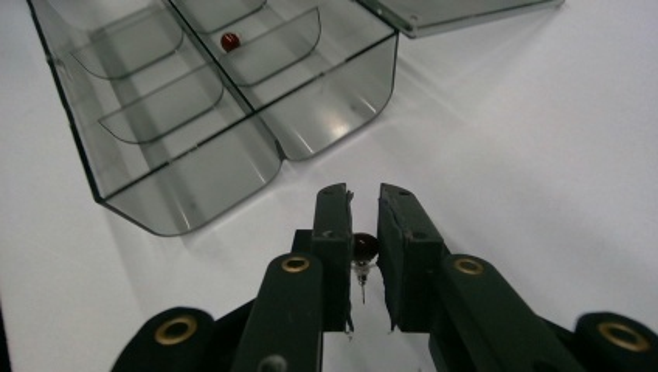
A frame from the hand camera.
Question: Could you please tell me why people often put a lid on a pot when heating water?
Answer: A lid keeps the heat in, so the water boils sooner.

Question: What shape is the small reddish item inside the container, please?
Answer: It looks round, like a little ball.

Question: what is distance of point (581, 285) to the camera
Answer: 11.9 cm

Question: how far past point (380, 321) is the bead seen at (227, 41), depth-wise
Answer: 7.1 cm

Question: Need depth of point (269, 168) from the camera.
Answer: 14.4 cm

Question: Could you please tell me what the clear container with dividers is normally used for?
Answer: Storing and sorting small items.

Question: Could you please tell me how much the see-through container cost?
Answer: Sorry, the photo can't show its price.

